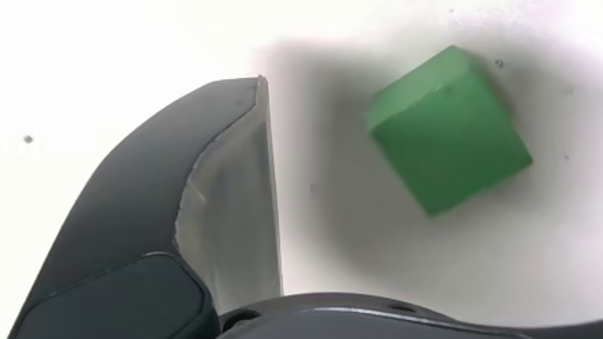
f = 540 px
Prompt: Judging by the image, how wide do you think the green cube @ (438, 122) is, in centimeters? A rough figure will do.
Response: I'd estimate 4 cm.

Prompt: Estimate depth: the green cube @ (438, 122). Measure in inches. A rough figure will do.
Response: Depth: 7 in.

